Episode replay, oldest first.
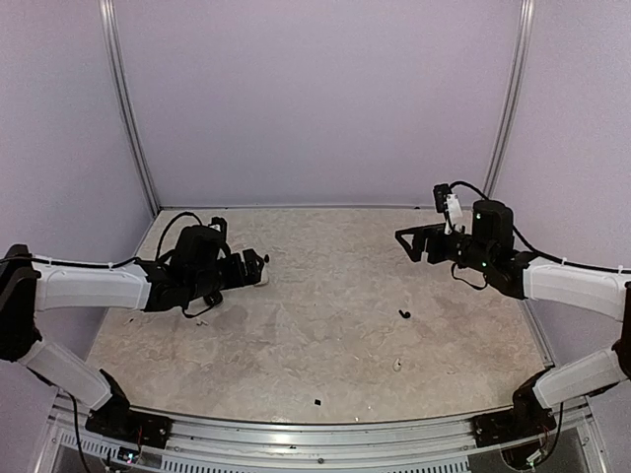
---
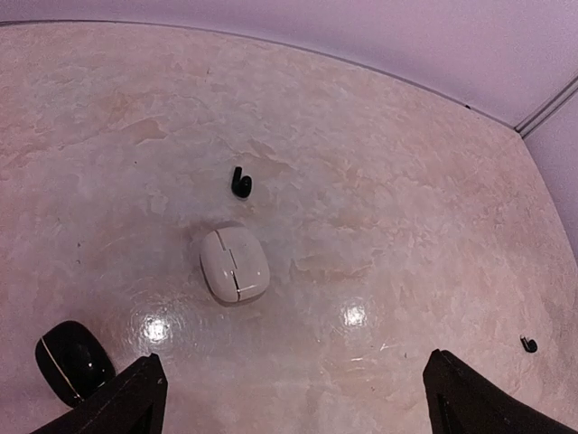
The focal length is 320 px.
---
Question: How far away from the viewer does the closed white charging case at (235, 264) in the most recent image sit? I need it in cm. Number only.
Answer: 21.3

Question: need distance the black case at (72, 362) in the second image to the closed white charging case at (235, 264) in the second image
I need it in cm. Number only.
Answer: 12.6

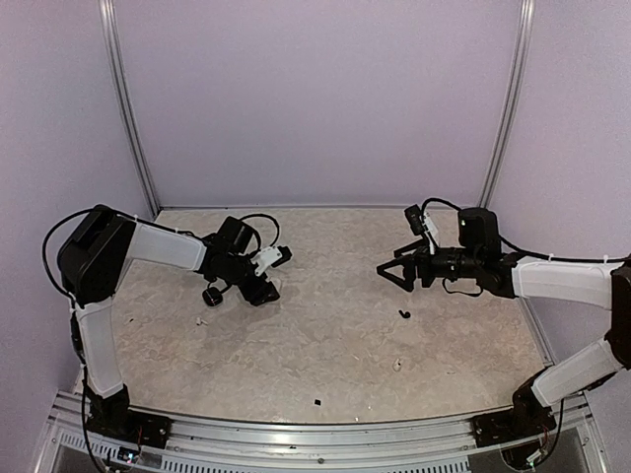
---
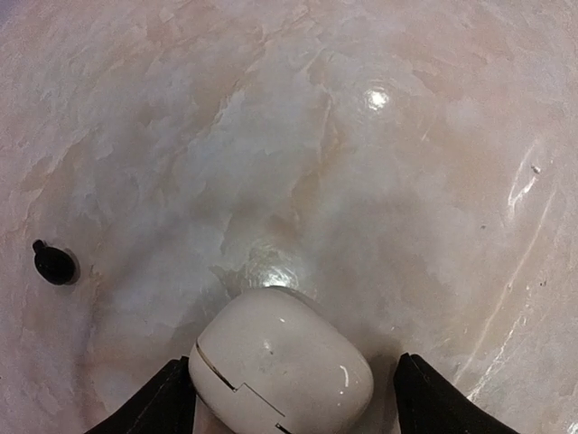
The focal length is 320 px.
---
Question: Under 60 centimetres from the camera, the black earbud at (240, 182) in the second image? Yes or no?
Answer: Yes.

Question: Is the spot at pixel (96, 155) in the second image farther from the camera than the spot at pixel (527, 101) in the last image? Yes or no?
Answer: Yes.

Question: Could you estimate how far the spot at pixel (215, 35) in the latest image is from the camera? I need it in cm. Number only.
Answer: 12.9

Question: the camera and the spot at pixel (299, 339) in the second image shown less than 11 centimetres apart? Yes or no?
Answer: No.

